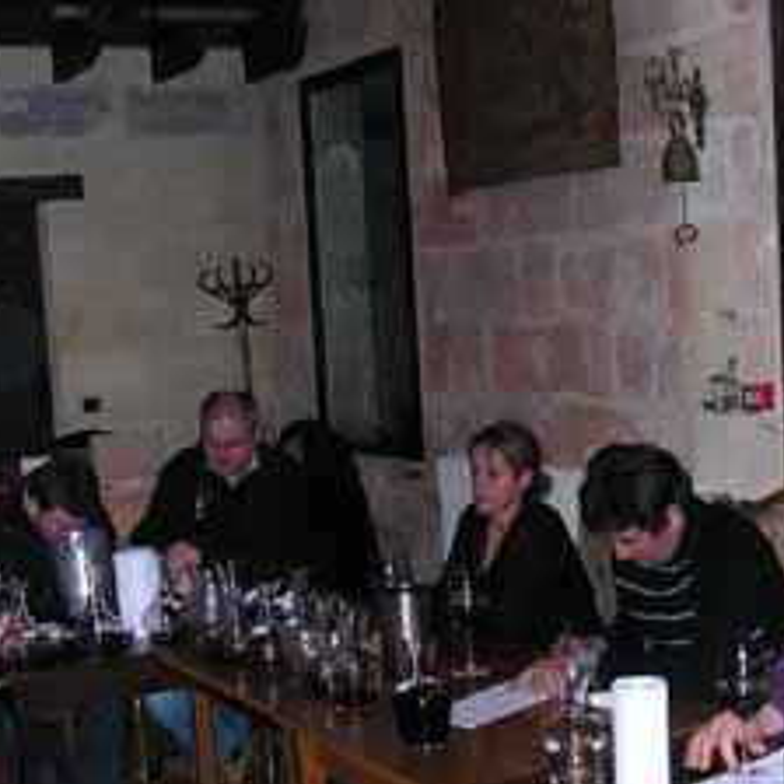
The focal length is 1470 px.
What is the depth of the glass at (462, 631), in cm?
339.8
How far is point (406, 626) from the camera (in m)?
3.38
